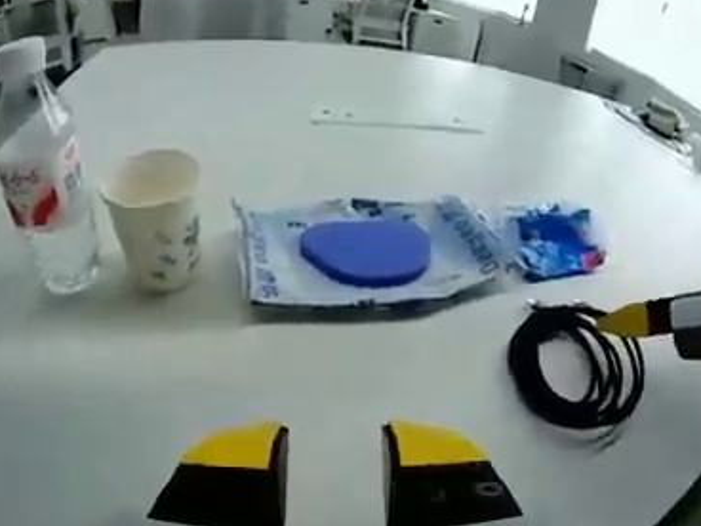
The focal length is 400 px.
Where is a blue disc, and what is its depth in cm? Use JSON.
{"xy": [368, 254], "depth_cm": 30.8}
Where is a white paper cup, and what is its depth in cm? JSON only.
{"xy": [157, 176], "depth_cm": 24.9}
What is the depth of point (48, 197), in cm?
19.5
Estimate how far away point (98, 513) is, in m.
0.142
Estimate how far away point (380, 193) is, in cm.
40.9
